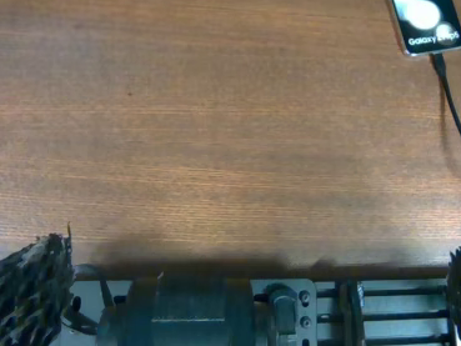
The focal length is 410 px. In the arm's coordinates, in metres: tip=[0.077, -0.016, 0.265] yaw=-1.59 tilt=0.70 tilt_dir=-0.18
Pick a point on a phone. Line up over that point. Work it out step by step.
Phone: at (430, 33)
Spot straight below the gripper: (225, 229)
Gap right in the image ≈ 0.210 m
Gap up in the image ≈ 0.205 m
Image right, in the arm's axes = (cos(yaw), sin(yaw)) = (cos(-1.59), sin(-1.59)) = (-0.019, -1.000)
Image up, in the arm's axes = (-sin(yaw), cos(yaw)) = (1.000, -0.019)
Move = gap right × image right + gap up × image up = 0.210 × (-0.019, -1.000) + 0.205 × (1.000, -0.019) = (0.201, -0.214) m
Goal = tip + move = (0.077, -0.016) + (0.201, -0.214) = (0.278, -0.230) m
Distance to move = √(0.201² + (-0.214)²) = 0.294 m
Lined up before moving (within 0.02 m)? 0.294 ≥ 0.02, so no
